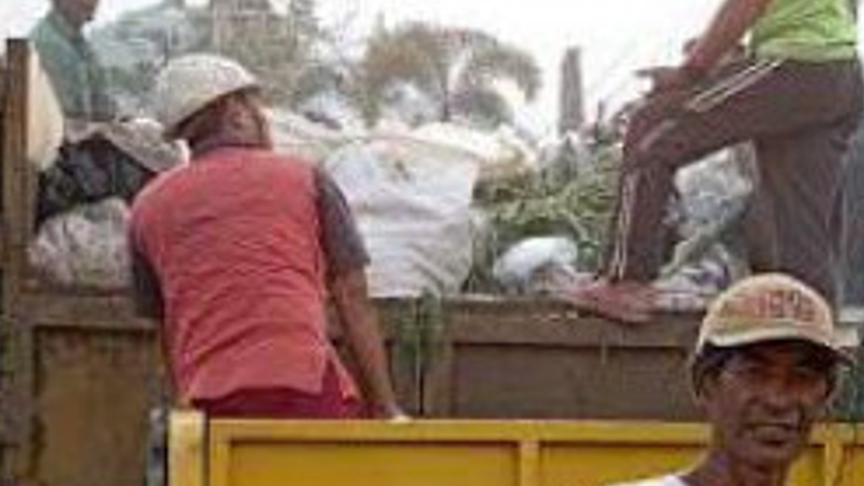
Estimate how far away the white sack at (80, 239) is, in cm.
659.0
